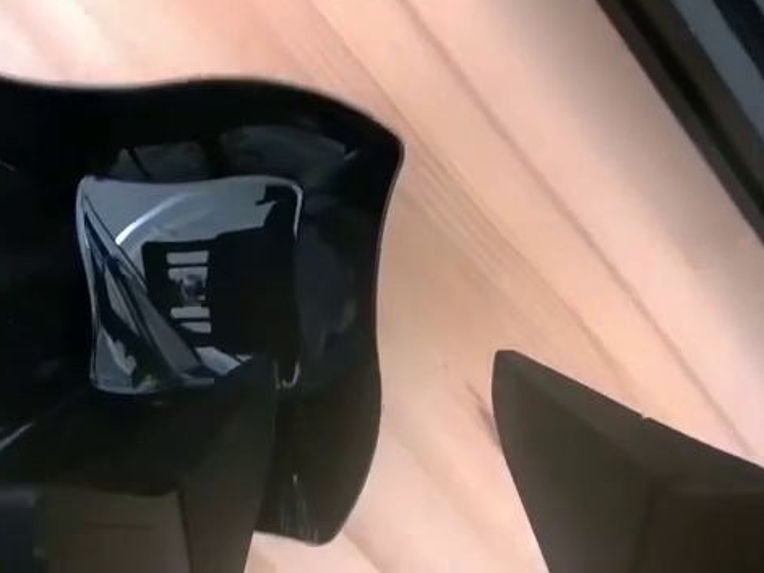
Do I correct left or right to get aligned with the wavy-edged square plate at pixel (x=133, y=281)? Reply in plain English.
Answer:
Horizontally, the wavy-edged square plate at pixel (x=133, y=281) is offset from the gripper to the left.
